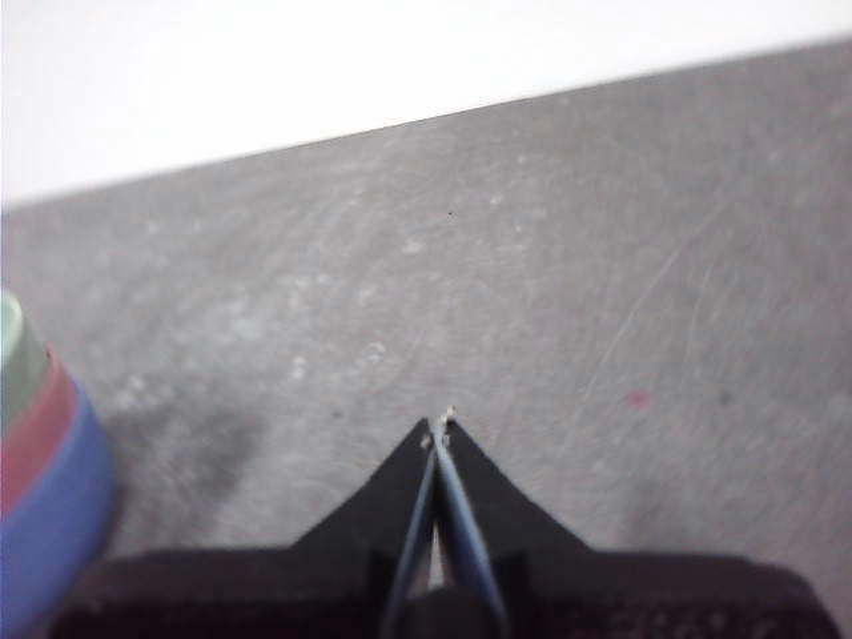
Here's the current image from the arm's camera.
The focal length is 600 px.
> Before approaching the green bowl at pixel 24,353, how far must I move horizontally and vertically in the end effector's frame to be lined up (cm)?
You'd move 16.6 cm left and 2.9 cm down.
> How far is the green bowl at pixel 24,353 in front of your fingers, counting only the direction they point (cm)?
Roughly 10.6 cm.
